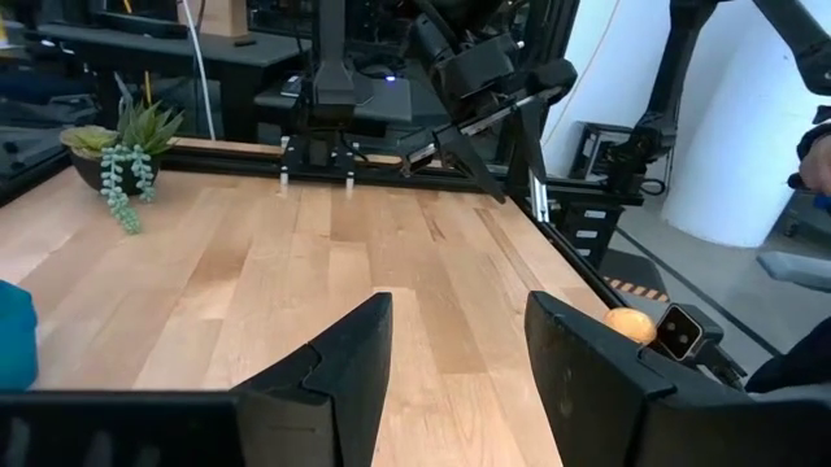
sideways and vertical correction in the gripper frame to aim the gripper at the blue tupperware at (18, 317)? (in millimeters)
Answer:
Shift 270 millimeters to the left and 85 millimeters down.
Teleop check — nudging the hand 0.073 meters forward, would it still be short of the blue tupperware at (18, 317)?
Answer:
yes
